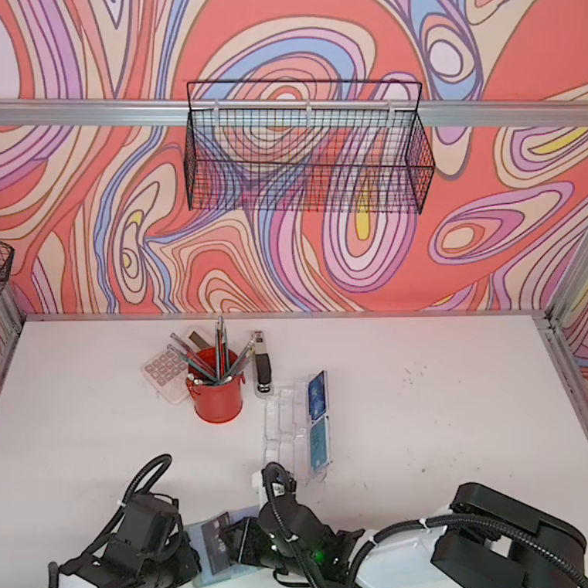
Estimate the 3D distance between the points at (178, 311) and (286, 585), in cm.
69.1
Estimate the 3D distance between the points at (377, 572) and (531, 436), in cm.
55.2
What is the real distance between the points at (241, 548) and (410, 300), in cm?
72.6
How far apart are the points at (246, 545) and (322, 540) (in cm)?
12.7
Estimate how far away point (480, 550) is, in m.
0.513
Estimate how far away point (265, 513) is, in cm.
73.5
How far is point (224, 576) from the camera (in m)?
0.869
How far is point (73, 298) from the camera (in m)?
1.246
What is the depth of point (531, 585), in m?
0.495
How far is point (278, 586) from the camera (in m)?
0.789
